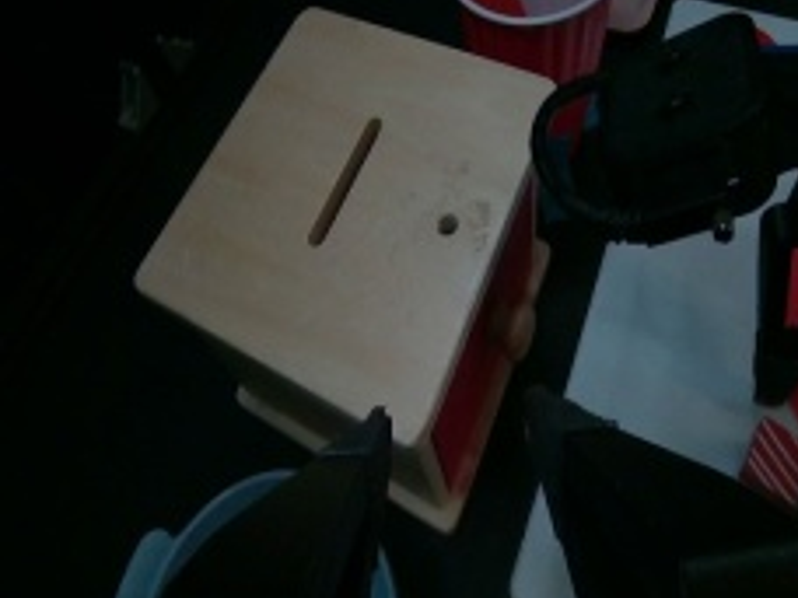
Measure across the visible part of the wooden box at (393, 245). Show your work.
Real size: about 16.9 cm
Endpoints: (222, 140), (529, 328)
Apparent size = sqrt((529 - 222)^2 + (328 - 140)^2) = 360 px
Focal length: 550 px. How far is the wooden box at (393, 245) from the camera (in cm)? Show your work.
Distance from the camera = focal length * real size / apparent size = 550 * 16.9 / 360 = 25.8 cm
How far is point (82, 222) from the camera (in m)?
0.410
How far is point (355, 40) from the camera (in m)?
0.289
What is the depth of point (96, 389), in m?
0.373
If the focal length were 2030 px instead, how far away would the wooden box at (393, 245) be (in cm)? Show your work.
Distance from the camera = focal length * real size / apparent size = 2030 * 16.9 / 360 = 95.3 cm
